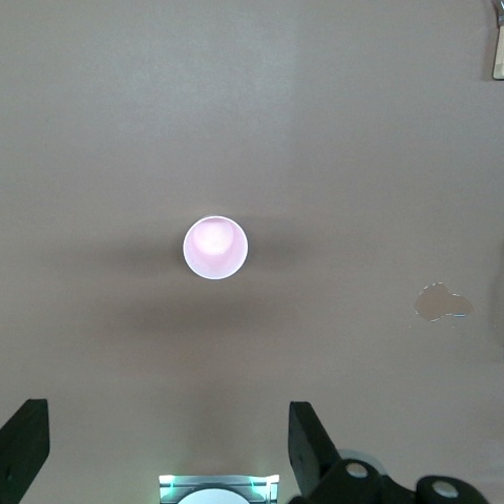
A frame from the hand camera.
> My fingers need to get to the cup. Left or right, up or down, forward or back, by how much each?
Right 1.5 inches, up 1.6 inches, forward 15.8 inches
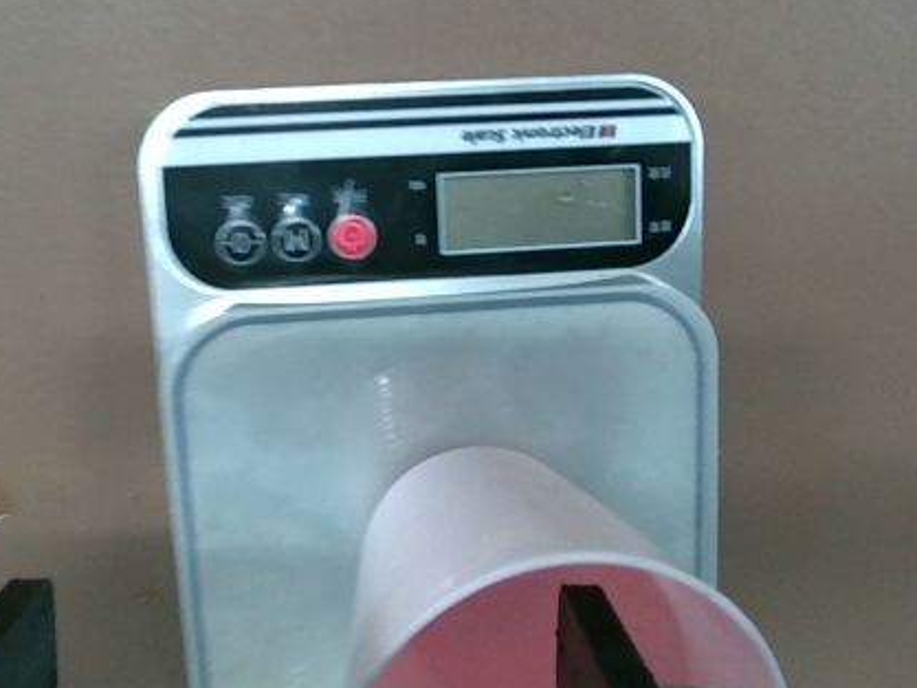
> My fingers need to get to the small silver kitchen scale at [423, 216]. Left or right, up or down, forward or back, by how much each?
Right 1.0 inches, up 2.9 inches, forward 2.6 inches
